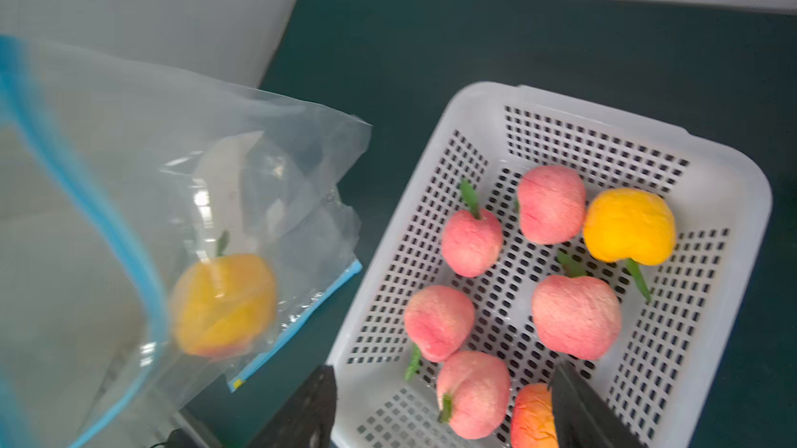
lateral delta fingertips to the peach @ (574, 304)

I'd say 11.5 cm to the right.

Determine if the pink fruit @ (552, 190) is positioned left of the end effector.

no

Where is the white perforated basket @ (504, 129) left-right relative to the gripper fingers, and how far?

Approximately 6.9 cm to the right.

